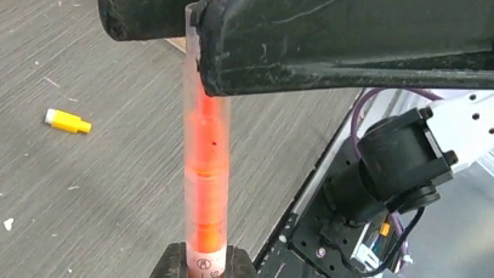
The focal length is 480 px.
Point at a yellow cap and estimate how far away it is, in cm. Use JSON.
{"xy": [61, 120], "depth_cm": 44.0}
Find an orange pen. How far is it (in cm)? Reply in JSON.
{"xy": [206, 114], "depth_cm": 9.4}
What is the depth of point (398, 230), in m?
0.575
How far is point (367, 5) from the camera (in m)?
0.079
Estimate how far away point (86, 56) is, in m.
0.494
